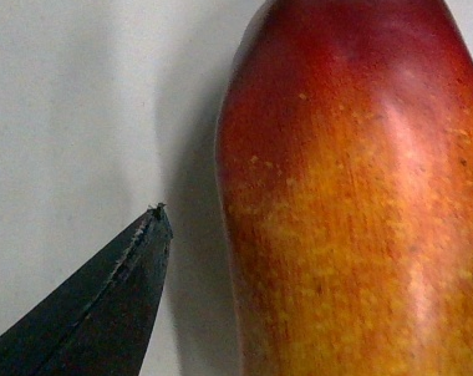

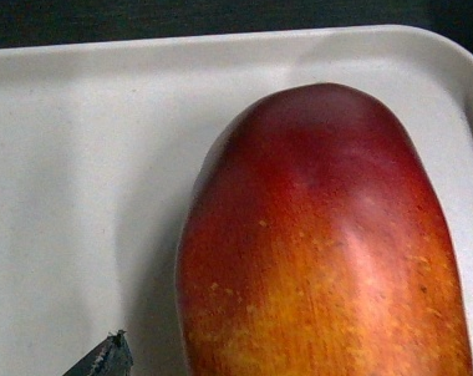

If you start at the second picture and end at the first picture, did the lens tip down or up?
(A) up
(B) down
B
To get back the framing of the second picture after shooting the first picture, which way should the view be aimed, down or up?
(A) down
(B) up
B
